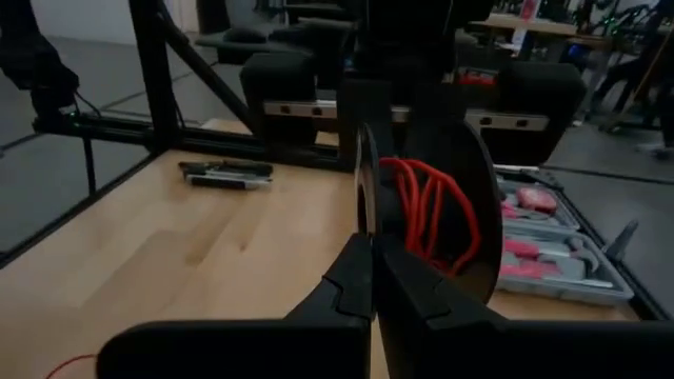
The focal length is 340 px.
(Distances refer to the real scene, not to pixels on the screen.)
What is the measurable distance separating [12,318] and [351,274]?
41.4 centimetres

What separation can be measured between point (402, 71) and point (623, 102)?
4375mm

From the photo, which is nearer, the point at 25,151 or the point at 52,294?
the point at 52,294

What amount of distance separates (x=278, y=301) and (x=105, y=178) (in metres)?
0.417

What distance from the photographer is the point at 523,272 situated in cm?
40.9

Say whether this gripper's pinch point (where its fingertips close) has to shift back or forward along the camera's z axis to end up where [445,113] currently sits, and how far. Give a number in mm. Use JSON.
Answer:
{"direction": "forward", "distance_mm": 74}

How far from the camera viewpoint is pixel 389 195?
134mm

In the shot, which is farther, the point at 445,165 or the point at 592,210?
the point at 592,210

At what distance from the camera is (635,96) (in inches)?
130.42

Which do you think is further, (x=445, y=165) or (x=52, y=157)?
(x=52, y=157)

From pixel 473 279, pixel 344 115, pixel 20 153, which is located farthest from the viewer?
pixel 20 153

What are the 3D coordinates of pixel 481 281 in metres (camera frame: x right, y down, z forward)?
(0.049, 0.031, 0.117)

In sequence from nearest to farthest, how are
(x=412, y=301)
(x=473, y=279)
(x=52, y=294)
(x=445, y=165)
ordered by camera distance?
(x=412, y=301)
(x=473, y=279)
(x=445, y=165)
(x=52, y=294)

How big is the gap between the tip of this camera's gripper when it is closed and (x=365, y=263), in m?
0.029

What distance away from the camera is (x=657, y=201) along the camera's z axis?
226.2 cm

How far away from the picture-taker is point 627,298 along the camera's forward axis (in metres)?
0.381

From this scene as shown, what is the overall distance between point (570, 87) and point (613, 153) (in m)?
3.567

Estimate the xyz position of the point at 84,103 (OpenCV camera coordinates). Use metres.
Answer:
(-0.534, -0.184, 0.706)

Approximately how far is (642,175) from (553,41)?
1346 millimetres

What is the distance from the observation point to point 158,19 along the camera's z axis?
536 millimetres

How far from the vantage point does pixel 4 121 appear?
2.453 m

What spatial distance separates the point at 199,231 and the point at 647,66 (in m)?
4.313

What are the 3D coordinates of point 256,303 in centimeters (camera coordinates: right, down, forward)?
(-8.9, 12.0, 36.3)

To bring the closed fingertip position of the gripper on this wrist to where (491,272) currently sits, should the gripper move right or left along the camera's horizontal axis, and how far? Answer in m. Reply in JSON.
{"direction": "right", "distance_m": 0.041}

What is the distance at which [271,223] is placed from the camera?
0.483 meters

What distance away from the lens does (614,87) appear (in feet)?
11.728

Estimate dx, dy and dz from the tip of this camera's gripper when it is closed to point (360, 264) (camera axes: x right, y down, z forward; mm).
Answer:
(-6, -1, -29)
